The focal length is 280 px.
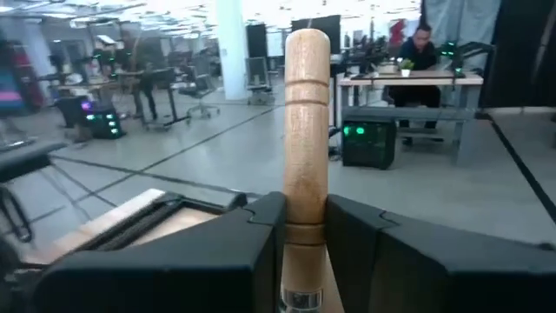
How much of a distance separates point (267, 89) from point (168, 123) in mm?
2118

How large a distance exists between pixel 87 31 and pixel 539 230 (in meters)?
5.98

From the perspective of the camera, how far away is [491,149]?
119.26 inches

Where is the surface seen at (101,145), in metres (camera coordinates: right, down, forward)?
(-2.876, -0.206, 4.562)

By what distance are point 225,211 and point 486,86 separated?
188.20 inches

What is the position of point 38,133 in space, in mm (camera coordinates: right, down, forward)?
(-3817, -396, 4469)

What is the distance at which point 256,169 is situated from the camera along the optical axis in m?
3.15

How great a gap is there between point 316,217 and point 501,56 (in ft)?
16.71

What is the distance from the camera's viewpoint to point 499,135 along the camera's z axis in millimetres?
3407

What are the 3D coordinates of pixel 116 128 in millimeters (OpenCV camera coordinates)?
(-2745, -510, 4779)

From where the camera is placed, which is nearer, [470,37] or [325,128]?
[325,128]

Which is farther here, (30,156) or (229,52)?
(229,52)

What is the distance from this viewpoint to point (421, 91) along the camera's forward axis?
9.665 feet

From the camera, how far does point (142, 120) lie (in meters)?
5.16

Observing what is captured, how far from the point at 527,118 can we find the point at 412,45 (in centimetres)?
221.7

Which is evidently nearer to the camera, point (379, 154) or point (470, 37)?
point (379, 154)

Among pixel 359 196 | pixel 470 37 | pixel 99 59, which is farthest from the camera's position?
pixel 99 59

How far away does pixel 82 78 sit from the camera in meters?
4.61

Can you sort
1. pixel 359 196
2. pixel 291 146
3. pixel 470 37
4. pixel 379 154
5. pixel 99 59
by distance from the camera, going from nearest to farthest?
1. pixel 291 146
2. pixel 359 196
3. pixel 379 154
4. pixel 470 37
5. pixel 99 59

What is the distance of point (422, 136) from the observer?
123.99 inches

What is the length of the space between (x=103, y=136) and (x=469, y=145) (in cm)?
525.2

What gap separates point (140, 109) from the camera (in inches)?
200.07

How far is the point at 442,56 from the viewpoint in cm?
292.7
